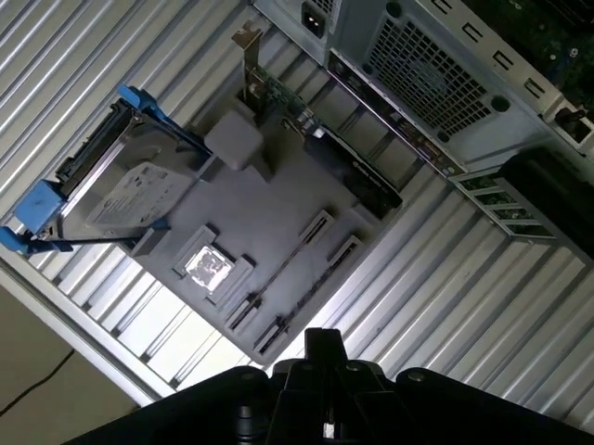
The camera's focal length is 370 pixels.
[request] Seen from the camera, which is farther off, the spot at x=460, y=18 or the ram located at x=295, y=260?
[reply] The ram located at x=295, y=260
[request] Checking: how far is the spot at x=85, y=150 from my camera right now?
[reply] Around 21.2 cm
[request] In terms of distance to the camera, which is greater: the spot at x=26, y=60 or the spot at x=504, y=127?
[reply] The spot at x=26, y=60
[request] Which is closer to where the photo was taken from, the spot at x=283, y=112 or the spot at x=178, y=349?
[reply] The spot at x=283, y=112
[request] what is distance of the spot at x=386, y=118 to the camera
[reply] Around 34.2 cm
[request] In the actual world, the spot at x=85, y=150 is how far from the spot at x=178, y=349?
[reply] Around 23.2 cm
